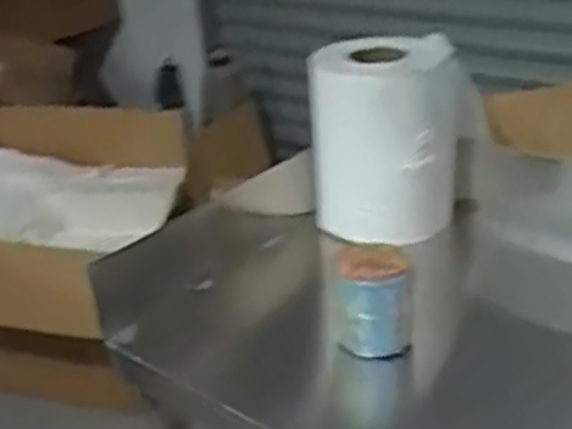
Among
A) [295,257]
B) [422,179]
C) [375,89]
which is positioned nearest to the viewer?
[375,89]

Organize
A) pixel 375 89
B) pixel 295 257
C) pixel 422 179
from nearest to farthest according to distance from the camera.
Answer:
pixel 375 89, pixel 422 179, pixel 295 257

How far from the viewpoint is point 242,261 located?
3.655 ft

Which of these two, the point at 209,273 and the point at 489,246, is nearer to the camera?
the point at 209,273

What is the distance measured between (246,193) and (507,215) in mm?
350

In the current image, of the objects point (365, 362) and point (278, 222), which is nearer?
point (365, 362)

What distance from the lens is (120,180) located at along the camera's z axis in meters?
2.194

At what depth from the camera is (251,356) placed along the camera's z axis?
1300 mm

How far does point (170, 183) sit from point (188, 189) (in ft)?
0.912

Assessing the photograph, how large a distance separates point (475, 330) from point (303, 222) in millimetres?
293

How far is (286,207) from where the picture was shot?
43.79 inches

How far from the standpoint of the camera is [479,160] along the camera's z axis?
1.071m

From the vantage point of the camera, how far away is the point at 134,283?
3.186 ft

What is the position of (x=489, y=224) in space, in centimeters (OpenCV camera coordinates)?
(27.4, 1.4, 109.3)

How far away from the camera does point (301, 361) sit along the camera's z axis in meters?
1.304

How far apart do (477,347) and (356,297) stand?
1.378ft

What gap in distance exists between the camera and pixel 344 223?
1.085 metres

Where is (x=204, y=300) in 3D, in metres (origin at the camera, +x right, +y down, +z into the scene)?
(-0.107, 0.112, 1.051)

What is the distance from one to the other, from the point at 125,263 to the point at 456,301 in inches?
18.95

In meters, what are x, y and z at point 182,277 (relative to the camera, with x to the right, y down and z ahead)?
(-0.127, 0.077, 0.983)

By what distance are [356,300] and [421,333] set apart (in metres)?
0.361

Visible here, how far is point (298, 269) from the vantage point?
1.185m

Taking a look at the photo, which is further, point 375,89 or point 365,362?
point 375,89
